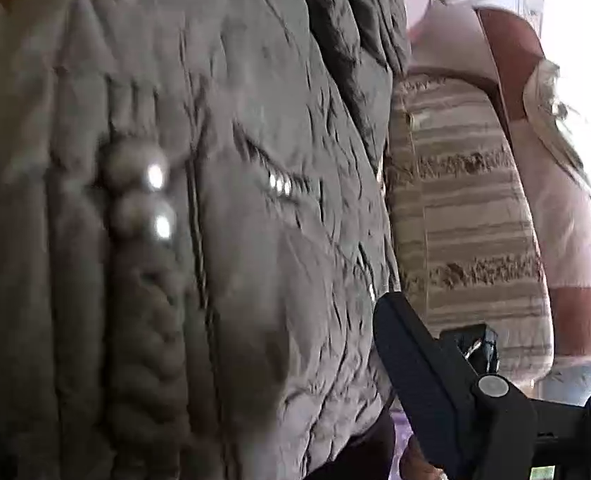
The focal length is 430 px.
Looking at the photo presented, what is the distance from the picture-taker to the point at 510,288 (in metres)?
0.81

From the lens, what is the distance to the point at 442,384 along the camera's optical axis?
84 millimetres

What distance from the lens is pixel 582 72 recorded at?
1394 millimetres

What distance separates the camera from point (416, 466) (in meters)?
0.44

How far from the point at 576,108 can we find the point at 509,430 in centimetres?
109.9

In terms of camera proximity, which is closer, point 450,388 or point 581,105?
point 450,388

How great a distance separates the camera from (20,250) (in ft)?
0.23

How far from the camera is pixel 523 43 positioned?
1048 millimetres

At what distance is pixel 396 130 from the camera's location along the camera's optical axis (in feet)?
3.20

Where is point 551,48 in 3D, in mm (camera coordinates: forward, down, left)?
(1265, -648, -963)

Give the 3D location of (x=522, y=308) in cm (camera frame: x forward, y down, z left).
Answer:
(78.8, 14.9, -46.1)

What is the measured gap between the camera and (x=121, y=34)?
96 millimetres

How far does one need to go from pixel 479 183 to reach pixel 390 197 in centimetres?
21.1

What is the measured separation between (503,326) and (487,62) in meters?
0.69

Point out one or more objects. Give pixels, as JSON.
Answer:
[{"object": "grey-brown padded jacket", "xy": [215, 65]}]

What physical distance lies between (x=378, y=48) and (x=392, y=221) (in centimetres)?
55.8

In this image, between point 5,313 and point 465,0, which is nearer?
point 5,313

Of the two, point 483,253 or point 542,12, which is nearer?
point 483,253
